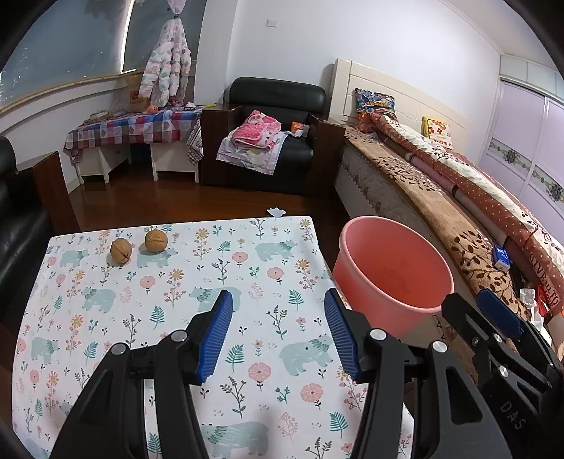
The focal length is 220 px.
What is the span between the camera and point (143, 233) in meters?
0.305

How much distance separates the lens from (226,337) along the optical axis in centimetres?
21.8

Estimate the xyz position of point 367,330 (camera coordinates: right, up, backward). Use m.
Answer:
(0.037, -0.039, -0.082)

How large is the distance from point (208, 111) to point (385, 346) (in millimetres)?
1403

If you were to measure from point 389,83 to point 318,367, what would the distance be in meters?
2.164

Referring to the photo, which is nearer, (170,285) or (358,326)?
(358,326)

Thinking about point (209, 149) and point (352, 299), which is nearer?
point (352, 299)

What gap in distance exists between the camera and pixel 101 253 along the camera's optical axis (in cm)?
26.2

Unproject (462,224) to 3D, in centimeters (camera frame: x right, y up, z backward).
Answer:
(56.8, 4.9, -50.0)

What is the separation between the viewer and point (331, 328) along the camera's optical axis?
10.4cm

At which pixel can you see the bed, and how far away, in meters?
(440, 197), 0.636 meters

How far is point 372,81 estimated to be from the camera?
1402mm

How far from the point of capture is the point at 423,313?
0.744ft

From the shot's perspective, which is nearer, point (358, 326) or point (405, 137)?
point (358, 326)

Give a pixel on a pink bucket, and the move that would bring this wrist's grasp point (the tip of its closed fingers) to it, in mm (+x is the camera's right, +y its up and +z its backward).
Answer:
(391, 272), offset (246, -37, -301)

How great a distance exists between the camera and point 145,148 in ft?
5.277

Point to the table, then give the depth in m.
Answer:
(183, 289), 0.255 m

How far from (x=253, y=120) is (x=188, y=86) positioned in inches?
33.25

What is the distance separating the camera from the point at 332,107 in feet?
5.156

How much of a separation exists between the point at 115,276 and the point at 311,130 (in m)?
1.465
